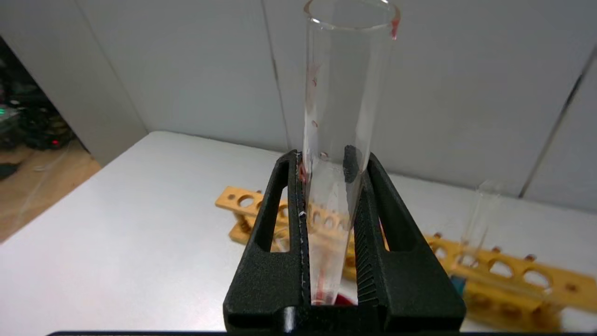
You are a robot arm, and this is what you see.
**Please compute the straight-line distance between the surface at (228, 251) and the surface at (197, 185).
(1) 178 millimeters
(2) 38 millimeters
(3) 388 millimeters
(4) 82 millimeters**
1

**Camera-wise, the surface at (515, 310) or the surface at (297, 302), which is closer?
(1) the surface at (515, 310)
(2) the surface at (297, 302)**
2

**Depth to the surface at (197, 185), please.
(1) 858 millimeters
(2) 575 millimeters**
2

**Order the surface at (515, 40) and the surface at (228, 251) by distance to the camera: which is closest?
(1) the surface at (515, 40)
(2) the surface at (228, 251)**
1

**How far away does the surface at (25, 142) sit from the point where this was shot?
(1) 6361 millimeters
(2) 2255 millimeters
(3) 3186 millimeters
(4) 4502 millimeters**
2

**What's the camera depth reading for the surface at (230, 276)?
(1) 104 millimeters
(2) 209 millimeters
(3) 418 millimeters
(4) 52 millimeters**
3

